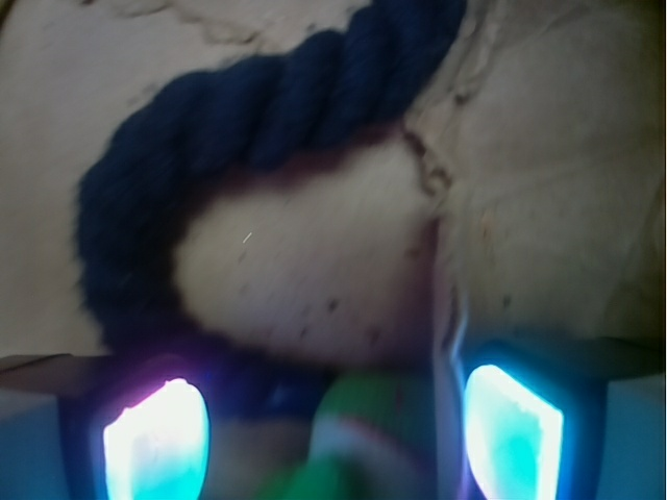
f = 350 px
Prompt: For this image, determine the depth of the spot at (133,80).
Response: I'd estimate 0.072 m.

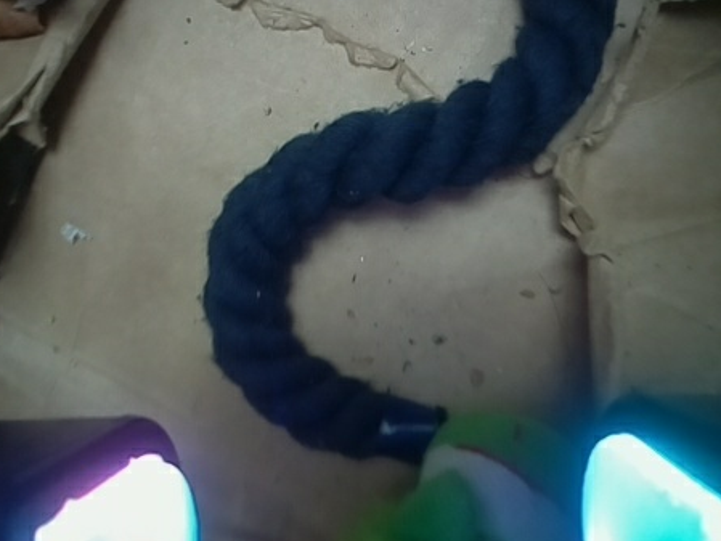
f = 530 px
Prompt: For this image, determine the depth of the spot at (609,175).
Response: I'd estimate 0.107 m.

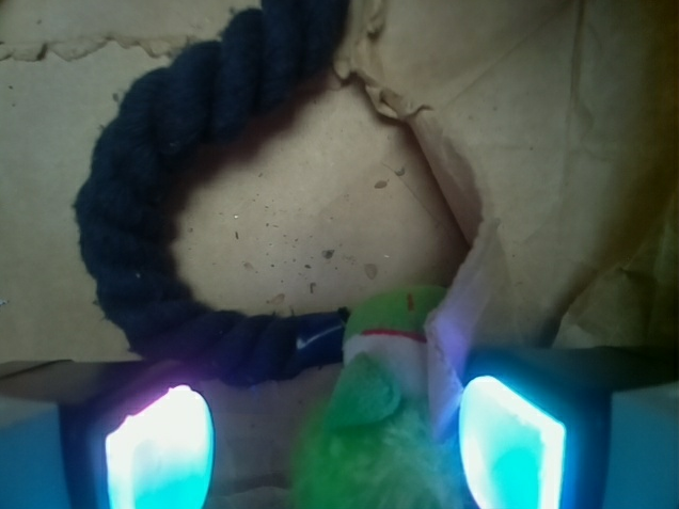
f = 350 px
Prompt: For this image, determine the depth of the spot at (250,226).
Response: I'd estimate 0.087 m.

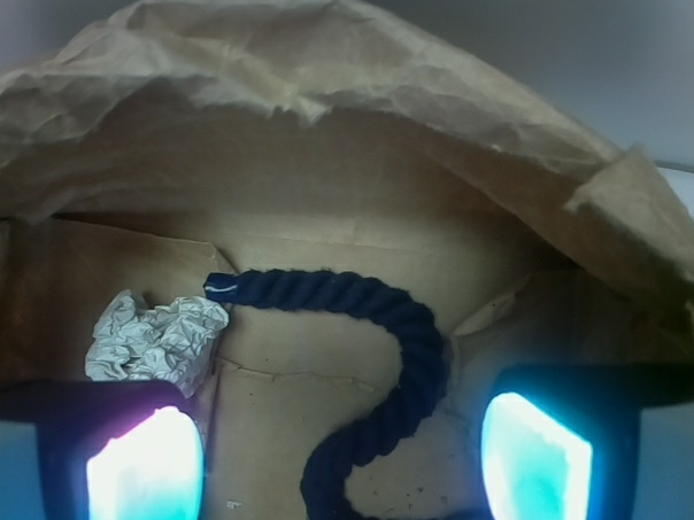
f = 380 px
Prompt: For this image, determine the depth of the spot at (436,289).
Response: I'd estimate 0.162 m.

